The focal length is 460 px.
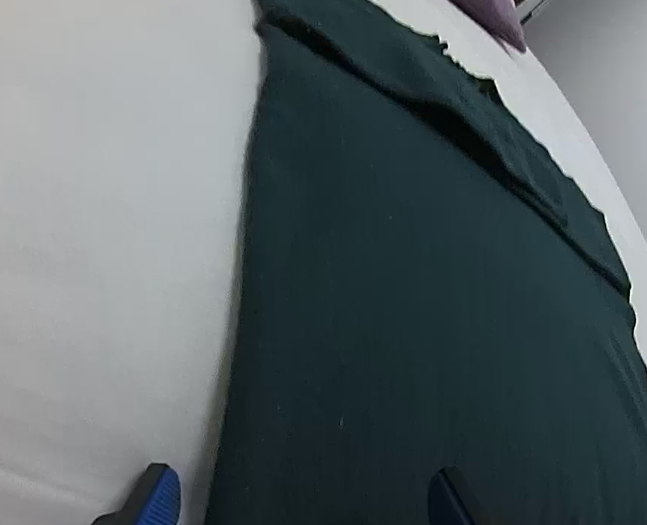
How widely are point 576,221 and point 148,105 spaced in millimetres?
381

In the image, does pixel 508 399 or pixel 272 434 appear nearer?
pixel 272 434

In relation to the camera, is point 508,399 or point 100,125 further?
point 508,399

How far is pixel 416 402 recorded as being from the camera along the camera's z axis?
0.447 feet

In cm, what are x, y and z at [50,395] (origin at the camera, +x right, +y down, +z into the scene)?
(-5.6, 2.5, 7.8)

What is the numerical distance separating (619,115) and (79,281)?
1879 mm

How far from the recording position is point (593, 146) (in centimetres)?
84.9

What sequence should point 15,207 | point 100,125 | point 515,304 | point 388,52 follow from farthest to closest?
point 388,52 → point 515,304 → point 100,125 → point 15,207

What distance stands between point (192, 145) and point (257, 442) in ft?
0.306

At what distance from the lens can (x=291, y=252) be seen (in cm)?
13.3

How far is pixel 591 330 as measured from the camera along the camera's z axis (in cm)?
27.8

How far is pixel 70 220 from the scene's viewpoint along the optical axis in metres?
0.100

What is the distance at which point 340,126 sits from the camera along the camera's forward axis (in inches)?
7.37

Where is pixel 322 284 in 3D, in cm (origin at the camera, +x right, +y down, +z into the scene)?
(0.0, 0.6, 13.2)

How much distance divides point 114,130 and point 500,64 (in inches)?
26.21

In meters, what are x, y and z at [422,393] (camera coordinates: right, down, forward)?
(0.032, 0.041, 0.139)

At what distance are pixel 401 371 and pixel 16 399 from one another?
4.25 inches

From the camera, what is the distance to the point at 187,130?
5.54 inches

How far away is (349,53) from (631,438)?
306mm

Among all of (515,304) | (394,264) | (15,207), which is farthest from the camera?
(515,304)

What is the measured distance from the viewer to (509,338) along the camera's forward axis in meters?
0.192

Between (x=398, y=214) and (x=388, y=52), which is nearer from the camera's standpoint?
(x=398, y=214)

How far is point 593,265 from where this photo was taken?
36.1 cm
